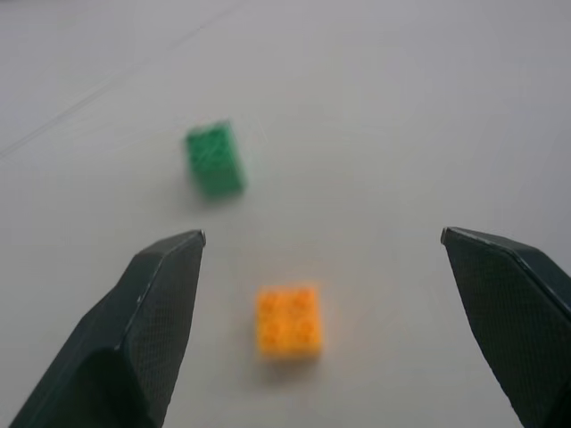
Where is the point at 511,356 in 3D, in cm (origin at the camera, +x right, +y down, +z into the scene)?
(4.6, 2.9, 7.1)

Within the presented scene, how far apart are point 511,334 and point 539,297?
0.012m

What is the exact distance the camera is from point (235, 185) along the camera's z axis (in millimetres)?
241

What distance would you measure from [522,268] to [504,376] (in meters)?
0.024

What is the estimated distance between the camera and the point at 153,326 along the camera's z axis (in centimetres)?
6.5

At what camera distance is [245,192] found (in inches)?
9.93

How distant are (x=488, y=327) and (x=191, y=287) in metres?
0.071

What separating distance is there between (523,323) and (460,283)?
0.025 m

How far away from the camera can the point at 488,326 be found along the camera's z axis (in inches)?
3.11

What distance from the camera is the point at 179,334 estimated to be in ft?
0.258

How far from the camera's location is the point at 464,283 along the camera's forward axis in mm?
90

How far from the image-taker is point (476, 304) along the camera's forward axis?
0.275 feet

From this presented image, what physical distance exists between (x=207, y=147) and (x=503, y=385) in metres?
0.196

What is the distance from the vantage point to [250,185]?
25.5 centimetres

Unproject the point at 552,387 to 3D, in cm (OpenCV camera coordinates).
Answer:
(4.7, 3.0, 6.1)

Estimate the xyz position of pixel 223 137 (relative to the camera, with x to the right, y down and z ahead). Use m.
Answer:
(-0.040, -0.050, 0.226)

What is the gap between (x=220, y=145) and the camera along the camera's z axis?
0.224 meters
